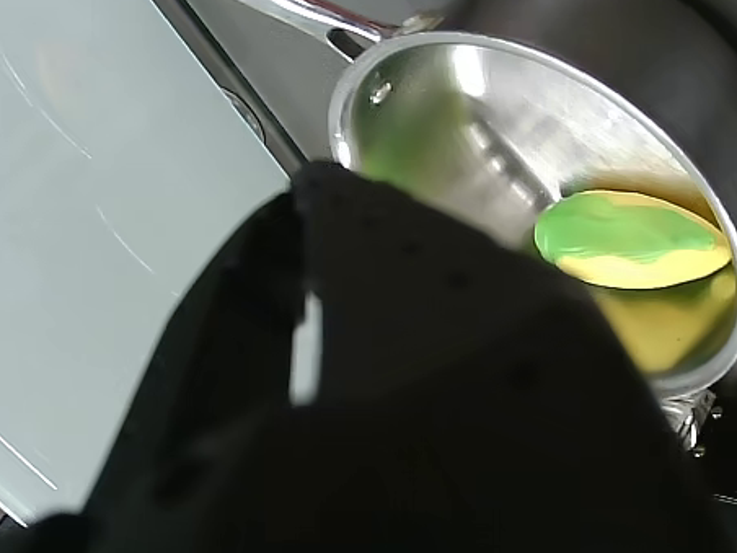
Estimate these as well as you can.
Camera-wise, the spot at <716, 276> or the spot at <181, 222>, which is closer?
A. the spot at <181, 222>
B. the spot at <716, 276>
B
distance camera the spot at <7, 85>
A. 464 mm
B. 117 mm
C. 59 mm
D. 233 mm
A
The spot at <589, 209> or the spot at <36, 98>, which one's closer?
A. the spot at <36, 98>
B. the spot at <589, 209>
B
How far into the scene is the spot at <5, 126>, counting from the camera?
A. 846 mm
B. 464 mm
B
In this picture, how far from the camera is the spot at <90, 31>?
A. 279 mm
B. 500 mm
B
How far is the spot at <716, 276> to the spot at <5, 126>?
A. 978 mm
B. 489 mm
B
